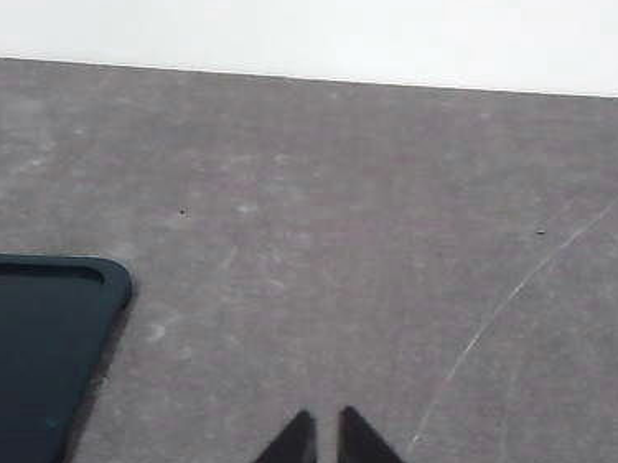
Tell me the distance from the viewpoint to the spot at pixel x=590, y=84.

27.8 in

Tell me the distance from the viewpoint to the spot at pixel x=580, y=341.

14.5 in

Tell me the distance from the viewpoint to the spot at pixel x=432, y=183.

20.6 in

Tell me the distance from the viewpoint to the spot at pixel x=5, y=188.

18.8 in

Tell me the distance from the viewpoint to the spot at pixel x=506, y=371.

13.6 in

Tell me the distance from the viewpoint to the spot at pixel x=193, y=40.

27.8 in

